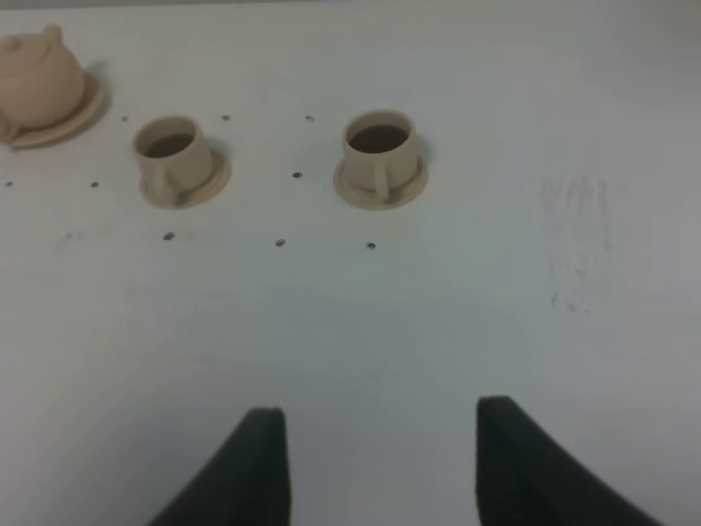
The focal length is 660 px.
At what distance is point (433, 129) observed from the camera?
1.839ft

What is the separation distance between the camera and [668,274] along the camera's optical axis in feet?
1.417

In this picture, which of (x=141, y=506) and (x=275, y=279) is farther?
(x=275, y=279)

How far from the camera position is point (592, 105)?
1.816 ft

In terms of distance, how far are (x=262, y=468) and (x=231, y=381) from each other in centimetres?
33.4

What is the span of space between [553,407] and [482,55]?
0.369 meters

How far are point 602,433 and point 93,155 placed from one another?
47.6 cm

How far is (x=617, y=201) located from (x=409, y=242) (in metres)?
0.153

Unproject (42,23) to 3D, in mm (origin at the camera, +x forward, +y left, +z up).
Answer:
(777, 357, 284)

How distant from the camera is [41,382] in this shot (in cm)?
43.8

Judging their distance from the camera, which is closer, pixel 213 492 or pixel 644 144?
pixel 213 492

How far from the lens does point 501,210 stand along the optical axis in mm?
489

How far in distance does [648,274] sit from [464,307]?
0.121 meters

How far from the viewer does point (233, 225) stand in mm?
514

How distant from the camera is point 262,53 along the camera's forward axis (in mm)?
676

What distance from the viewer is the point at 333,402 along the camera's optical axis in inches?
15.79

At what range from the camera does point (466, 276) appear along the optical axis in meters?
0.452

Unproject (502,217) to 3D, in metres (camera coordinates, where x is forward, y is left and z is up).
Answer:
(0.485, -0.113, 0.037)

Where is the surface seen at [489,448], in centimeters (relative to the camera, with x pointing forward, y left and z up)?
(10.6, -2.2, -2.9)

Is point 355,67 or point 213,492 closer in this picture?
point 213,492

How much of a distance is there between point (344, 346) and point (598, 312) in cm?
16.2

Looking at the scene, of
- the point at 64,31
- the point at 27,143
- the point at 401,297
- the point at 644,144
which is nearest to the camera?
the point at 401,297

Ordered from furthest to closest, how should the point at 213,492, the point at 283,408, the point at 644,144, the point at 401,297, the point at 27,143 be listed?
1. the point at 27,143
2. the point at 644,144
3. the point at 401,297
4. the point at 283,408
5. the point at 213,492
